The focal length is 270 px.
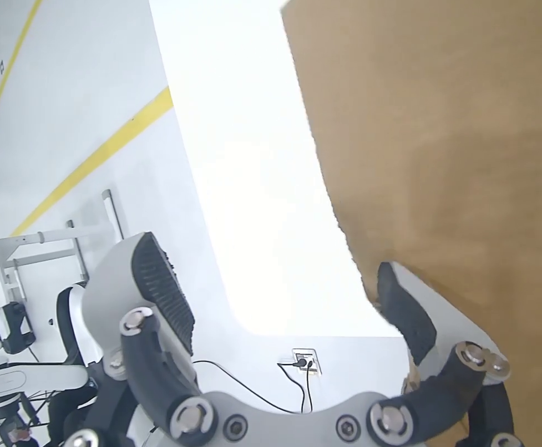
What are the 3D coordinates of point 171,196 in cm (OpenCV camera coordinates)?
(-49.6, -13.2, 137.4)

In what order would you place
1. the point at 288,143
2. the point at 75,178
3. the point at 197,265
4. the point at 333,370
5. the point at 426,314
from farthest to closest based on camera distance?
the point at 75,178
the point at 197,265
the point at 333,370
the point at 288,143
the point at 426,314

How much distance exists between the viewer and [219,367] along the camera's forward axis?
1.342 meters

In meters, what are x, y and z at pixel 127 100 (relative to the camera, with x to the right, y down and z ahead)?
(-0.766, -0.655, 1.495)

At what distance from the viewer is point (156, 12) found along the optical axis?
1.330ft

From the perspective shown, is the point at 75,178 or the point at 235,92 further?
the point at 75,178

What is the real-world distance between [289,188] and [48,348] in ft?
11.724

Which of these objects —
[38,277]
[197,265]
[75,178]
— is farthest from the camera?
[38,277]

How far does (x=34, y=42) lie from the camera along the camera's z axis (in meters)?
2.009

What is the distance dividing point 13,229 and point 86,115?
1902 millimetres

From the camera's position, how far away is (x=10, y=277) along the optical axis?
2835 millimetres

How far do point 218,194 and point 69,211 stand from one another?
6.990ft

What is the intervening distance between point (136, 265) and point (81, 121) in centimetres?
213.6

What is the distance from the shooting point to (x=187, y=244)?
4.439 feet

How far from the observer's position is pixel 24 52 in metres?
2.115

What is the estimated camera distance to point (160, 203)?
4.669 ft

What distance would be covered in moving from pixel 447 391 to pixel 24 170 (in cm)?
320.0

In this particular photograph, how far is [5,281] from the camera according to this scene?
2.798 metres

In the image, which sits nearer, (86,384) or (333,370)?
(333,370)

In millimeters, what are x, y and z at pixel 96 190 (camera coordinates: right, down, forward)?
(-1108, -209, 1768)

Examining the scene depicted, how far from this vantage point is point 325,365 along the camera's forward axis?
978 mm

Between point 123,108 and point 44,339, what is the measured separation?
8.771 ft

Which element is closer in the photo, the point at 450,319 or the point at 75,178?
the point at 450,319
